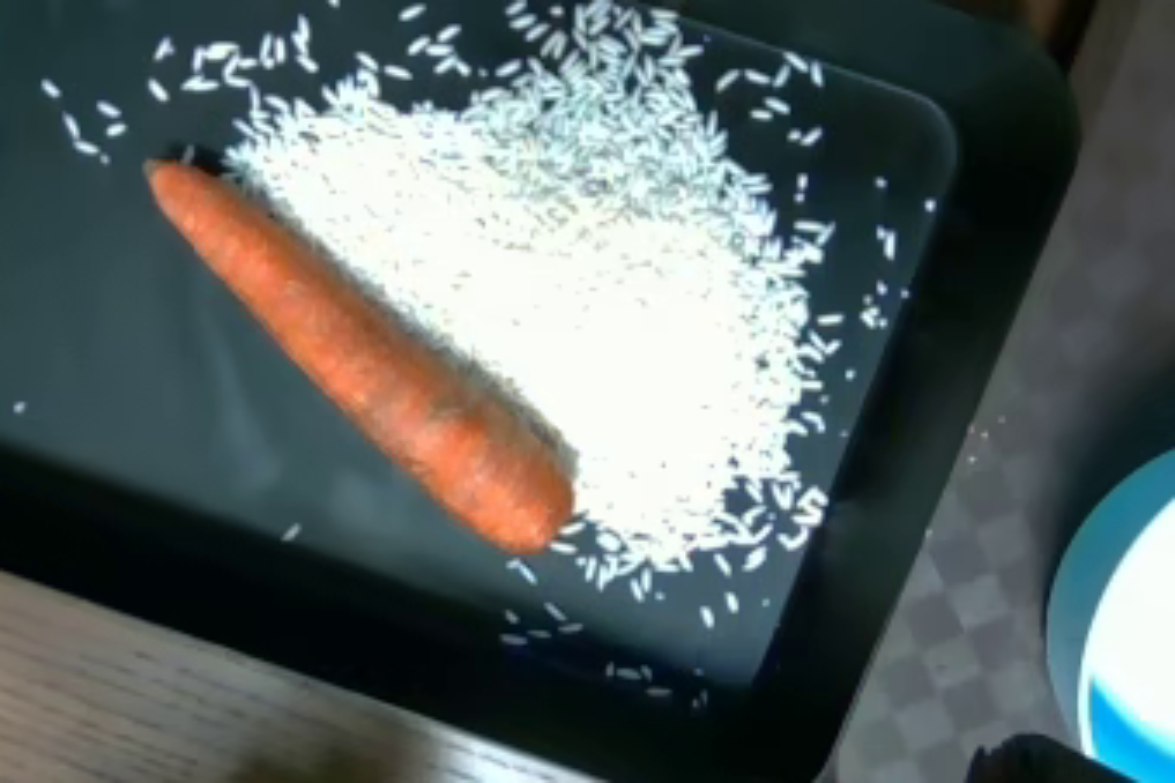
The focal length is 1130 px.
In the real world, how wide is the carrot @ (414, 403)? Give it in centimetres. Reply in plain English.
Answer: The true width of the carrot @ (414, 403) is 2.4 cm.
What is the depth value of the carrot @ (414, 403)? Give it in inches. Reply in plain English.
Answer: Seen from the camera, the carrot @ (414, 403) lies at a depth of 10.5 in.
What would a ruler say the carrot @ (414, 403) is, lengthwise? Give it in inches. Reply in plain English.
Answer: In real life, the carrot @ (414, 403) is about 5.2 in long.
